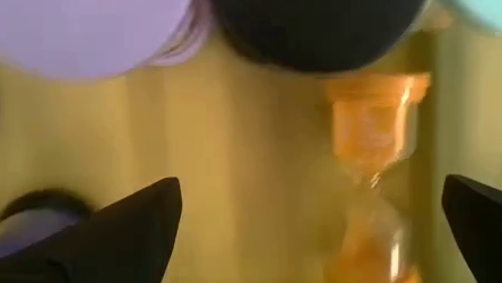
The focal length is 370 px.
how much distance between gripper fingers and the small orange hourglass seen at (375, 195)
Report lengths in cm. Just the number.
7.3
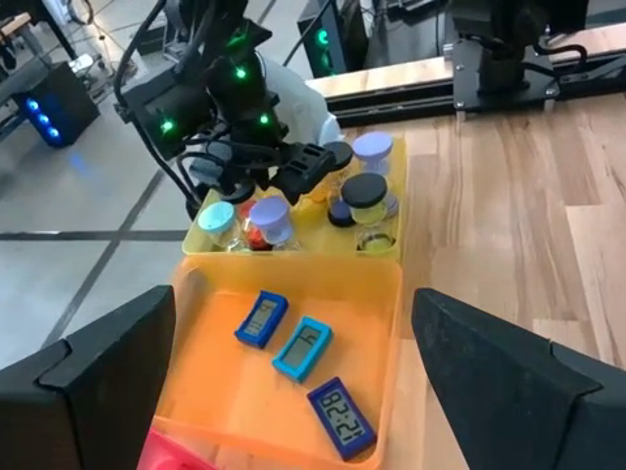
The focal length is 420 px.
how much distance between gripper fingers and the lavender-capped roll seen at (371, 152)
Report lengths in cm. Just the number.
39.0
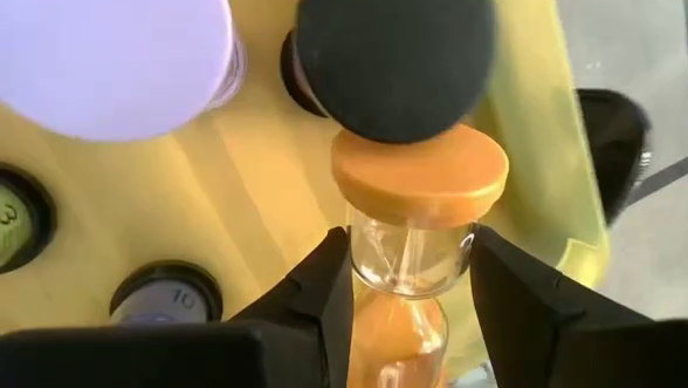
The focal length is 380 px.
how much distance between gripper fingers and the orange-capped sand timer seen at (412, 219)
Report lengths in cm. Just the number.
3.4
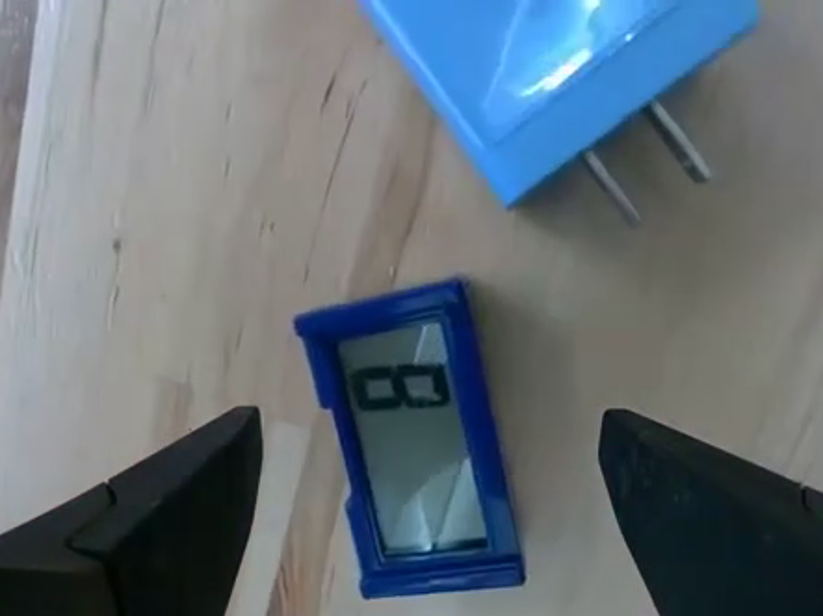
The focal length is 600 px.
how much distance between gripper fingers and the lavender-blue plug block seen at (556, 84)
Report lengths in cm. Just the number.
6.4
